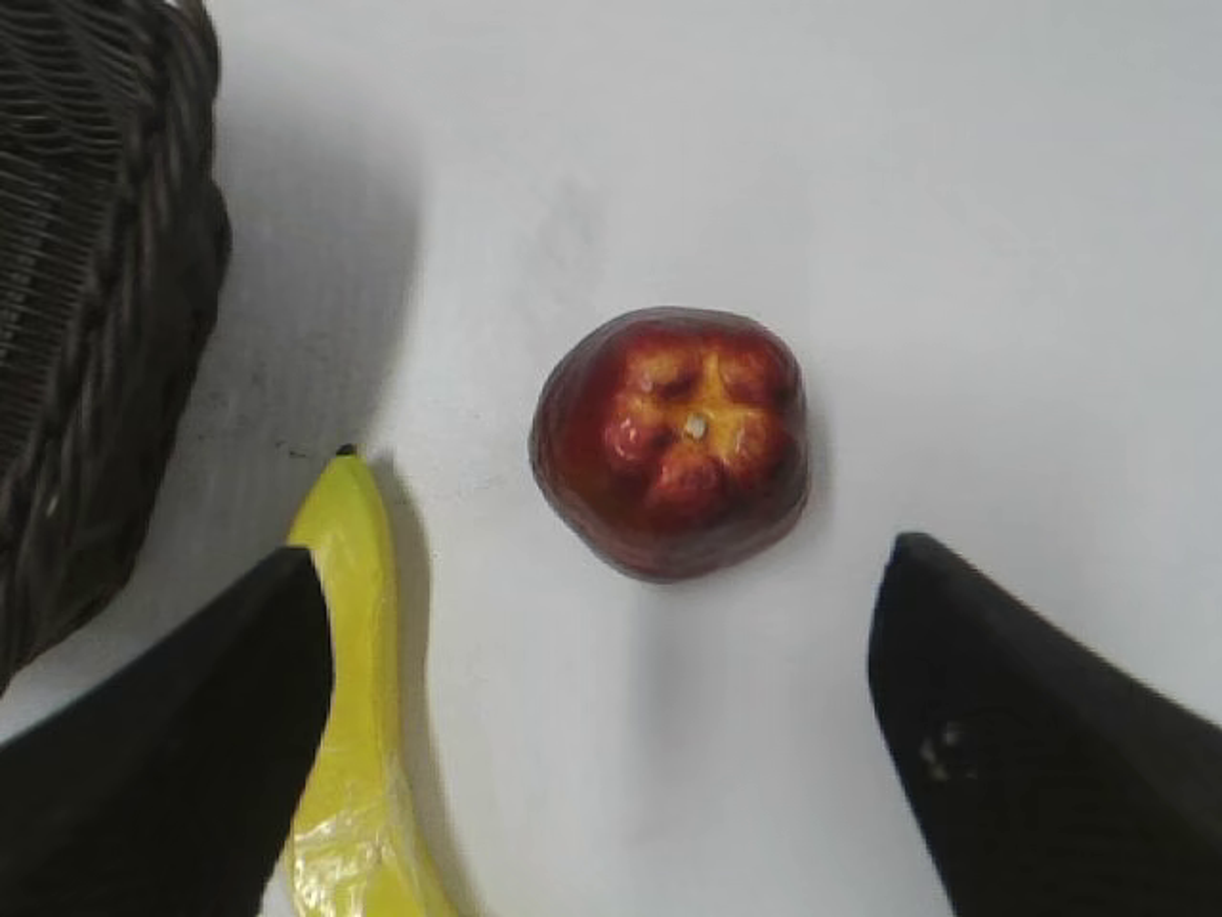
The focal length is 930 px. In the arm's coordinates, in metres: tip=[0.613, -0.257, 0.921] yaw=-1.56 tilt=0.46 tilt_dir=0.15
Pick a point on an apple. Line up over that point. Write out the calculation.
Apple: pixel (671, 442)
Where the gripper would land: (626, 550)
Gap right in the picture ≈ 0.010 m
Gap up in the picture ≈ 0.024 m
Picture right, in the arm's axes = (cos(yaw), sin(yaw)) = (cos(-1.56), sin(-1.56)) = (0.011, -1.000)
Picture up, in the arm's axes = (-sin(yaw), cos(yaw)) = (1.000, 0.011)
Move = gap right × picture right + gap up × picture up = 0.010 × (0.011, -1.000) + 0.024 × (1.000, 0.011) = (0.024, -0.010) m
Goal = tip + move = (0.613, -0.257) + (0.024, -0.010) = (0.637, -0.267) m
Length of the move = √(0.024² + (-0.010)²) = 0.026 m
Lined up before the move (within 0.02 m)? 0.026 ≥ 0.02, so no
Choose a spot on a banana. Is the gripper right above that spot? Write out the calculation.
Banana: pixel (361, 709)
Where the gripper would land: (626, 550)
Gap right in the picture ≈ -0.066 m
Gap up in the picture ≈ -0.041 m
Picture right, in the arm's axes = (cos(yaw), sin(yaw)) = (cos(-1.56), sin(-1.56)) = (0.011, -1.000)
Picture up, in the arm's axes = (-sin(yaw), cos(yaw)) = (1.000, 0.011)
Move = gap right × picture right + gap up × picture up = -0.066 × (0.011, -1.000) + (-0.041) × (1.000, 0.011) = (-0.042, 0.066) m
Goal = tip + move = (0.613, -0.257) + (-0.042, 0.066) = (0.571, -0.191) m
Length of the move = √((-0.042)² + 0.066²) = 0.078 m
Lined up (within 0.02 m)? 0.078 ≥ 0.02, so no
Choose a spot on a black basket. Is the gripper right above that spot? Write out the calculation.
Black basket: pixel (86, 304)
Where the gripper would land: (626, 550)
Gap right in the picture ≈ -0.093 m
Gap up in the picture ≈ 0.049 m
Picture right, in the arm's axes = (cos(yaw), sin(yaw)) = (cos(-1.56), sin(-1.56)) = (0.011, -1.000)
Picture up, in the arm's axes = (-sin(yaw), cos(yaw)) = (1.000, 0.011)
Move = gap right × picture right + gap up × picture up = -0.093 × (0.011, -1.000) + 0.049 × (1.000, 0.011) = (0.048, 0.094) m
Goal = tip + move = (0.613, -0.257) + (0.048, 0.094) = (0.661, -0.163) m
Length of the move = √(0.048² + 0.094²) = 0.106 m
Lined up (within 0.02 m)? 0.106 ≥ 0.02, so no
